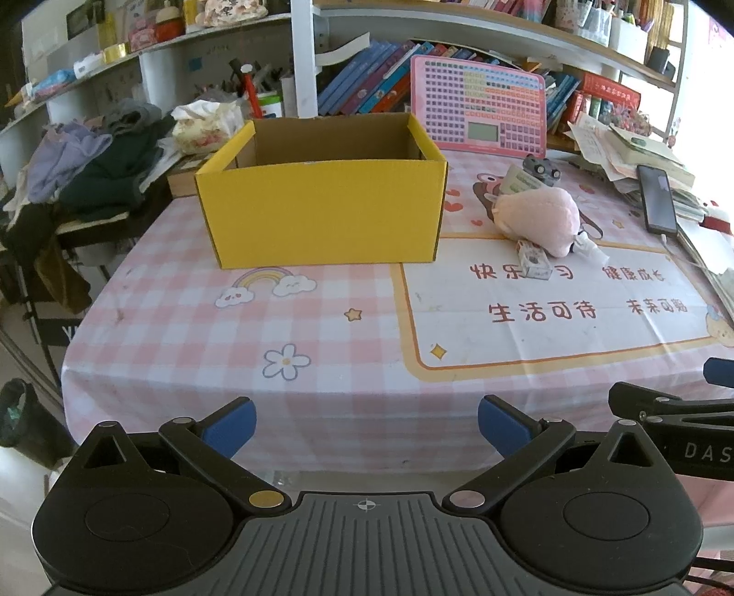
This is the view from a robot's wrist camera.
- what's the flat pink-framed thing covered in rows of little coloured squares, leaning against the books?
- it looks like a kids' learning board with a small grey screen.
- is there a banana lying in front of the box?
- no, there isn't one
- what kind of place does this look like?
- a cluttered home study area
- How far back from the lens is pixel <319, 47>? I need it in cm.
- 70.2 centimeters.
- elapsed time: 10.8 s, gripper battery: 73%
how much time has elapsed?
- 10.8 s
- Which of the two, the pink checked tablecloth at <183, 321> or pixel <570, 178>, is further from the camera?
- Pixel <570, 178>.
